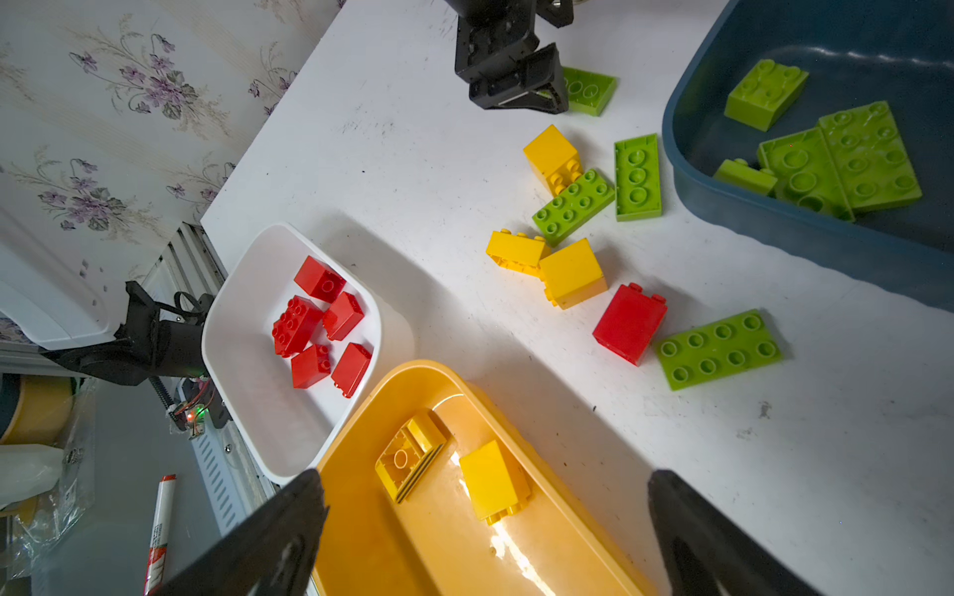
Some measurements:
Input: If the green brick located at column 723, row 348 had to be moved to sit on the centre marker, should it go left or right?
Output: Left.
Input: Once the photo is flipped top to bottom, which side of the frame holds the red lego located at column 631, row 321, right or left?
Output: Right.
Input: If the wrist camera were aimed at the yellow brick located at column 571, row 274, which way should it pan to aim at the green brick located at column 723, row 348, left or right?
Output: Right.
